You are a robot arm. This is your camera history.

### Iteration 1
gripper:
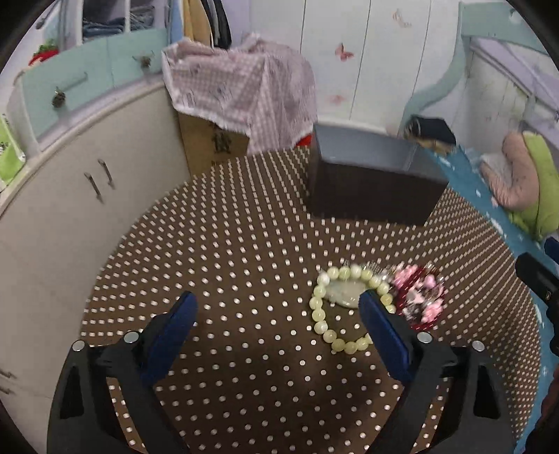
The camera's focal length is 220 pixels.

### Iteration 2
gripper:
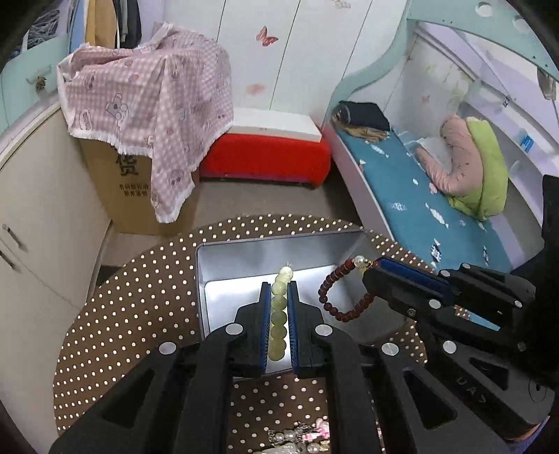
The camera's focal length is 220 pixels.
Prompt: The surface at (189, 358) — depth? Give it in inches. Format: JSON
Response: {"estimate_in": 2.6}

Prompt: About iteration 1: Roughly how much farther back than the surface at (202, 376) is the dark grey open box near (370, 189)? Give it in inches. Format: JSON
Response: {"estimate_in": 2.7}

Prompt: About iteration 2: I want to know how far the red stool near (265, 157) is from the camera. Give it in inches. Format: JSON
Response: {"estimate_in": 45.5}

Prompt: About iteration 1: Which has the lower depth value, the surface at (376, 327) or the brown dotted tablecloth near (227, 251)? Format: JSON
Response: {"estimate": "surface at (376, 327)"}

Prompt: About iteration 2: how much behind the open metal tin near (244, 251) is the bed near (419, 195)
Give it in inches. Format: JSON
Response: {"estimate_in": 30.2}

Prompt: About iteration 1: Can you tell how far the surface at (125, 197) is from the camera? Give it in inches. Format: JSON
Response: {"estimate_in": 25.8}

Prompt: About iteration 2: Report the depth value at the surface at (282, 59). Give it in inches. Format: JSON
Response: {"estimate_in": 38.3}

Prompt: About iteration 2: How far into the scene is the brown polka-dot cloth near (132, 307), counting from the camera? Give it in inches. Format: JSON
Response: {"estimate_in": 6.4}

